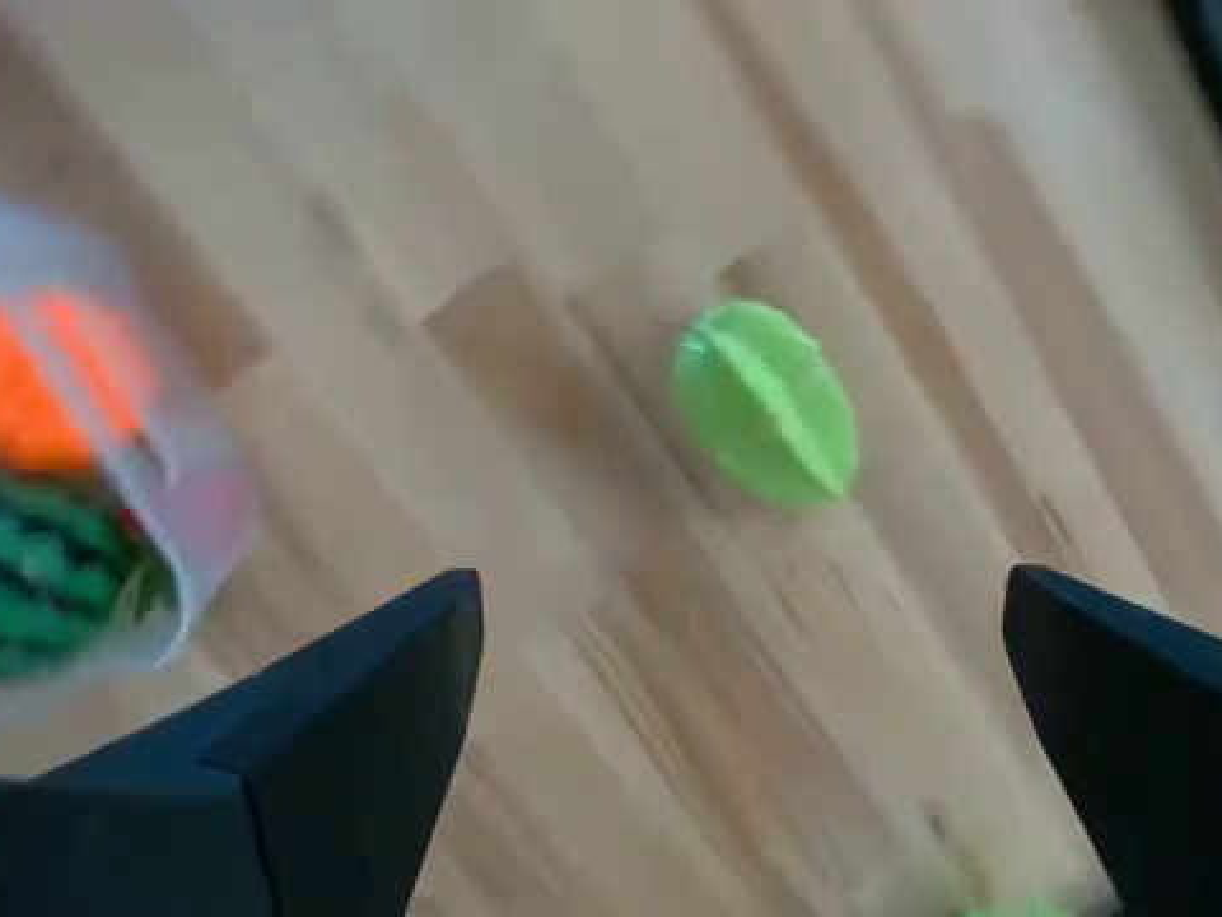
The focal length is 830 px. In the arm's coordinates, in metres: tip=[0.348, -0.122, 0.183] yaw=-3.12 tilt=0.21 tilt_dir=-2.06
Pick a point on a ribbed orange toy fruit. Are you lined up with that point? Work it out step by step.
Ribbed orange toy fruit: at (11, 424)
Going straight down, the gripper lands at: (642, 423)
Error right in the picture: about -0.175 m
Error up in the picture: about 0.009 m
Picture right, in the arm's axes = (cos(yaw), sin(yaw)) = (cos(-3.12), sin(-3.12)) = (-1.000, -0.022)
Picture up, in the arm's axes = (-sin(yaw), cos(yaw)) = (0.022, -1.000)
Move = error right * picture right + error up * picture up = -0.175 * (-1.000, -0.022) + 0.009 * (0.022, -1.000) = (0.175, -0.005) m
Target = tip + move = (0.348, -0.122) + (0.175, -0.005) = (0.523, -0.127) m
Length of the move = sqrt(0.175^2 + (-0.005)^2) = 0.175 m
Lined up (within 0.02 m)? 0.175 >= 0.02, so no
